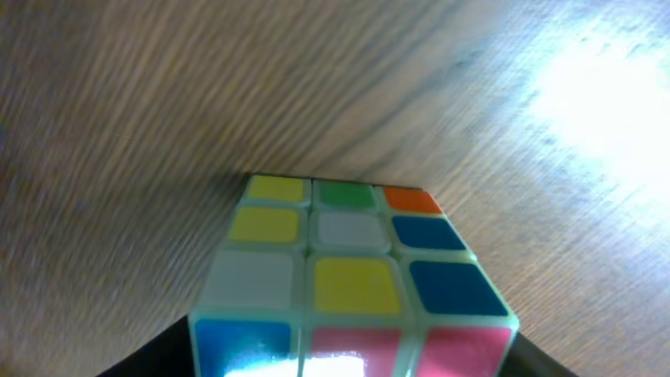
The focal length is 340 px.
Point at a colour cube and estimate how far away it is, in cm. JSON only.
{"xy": [350, 292], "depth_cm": 6.4}
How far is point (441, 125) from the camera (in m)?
0.102
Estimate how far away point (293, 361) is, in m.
0.061
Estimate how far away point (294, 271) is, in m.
0.068
